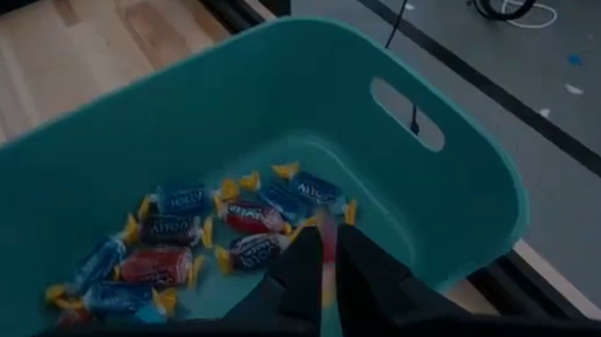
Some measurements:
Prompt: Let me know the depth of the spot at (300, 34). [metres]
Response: approximately 0.198 metres

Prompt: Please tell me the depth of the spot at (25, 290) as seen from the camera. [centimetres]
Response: approximately 16.6 centimetres

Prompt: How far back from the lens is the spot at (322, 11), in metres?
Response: approximately 1.688 metres

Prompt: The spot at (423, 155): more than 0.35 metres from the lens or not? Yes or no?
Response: no

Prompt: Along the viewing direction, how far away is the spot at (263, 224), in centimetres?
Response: approximately 19.6 centimetres

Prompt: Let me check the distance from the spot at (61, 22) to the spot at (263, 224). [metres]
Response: approximately 0.271 metres

